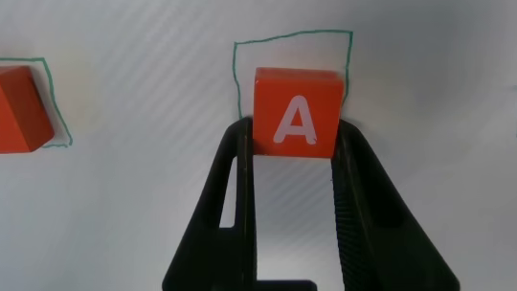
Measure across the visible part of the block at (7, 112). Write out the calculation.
Physical span: about 3.0 cm
Endpoints: (5, 67), (9, 152)
Span in pixels = sqrt((9 - 5)^2 + (152 - 67)^2) = 85 px
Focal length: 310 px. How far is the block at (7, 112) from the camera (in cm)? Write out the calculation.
Distance = focal length * physical span / span in pixels = 310 * 3.0 / 85 = 10.9 cm
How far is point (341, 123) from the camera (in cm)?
11.4
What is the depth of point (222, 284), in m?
0.066
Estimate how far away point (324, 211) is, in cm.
14.3
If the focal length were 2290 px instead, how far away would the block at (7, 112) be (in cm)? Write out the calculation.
Distance = focal length * physical span / span in pixels = 2290 * 3.0 / 85 = 80.8 cm
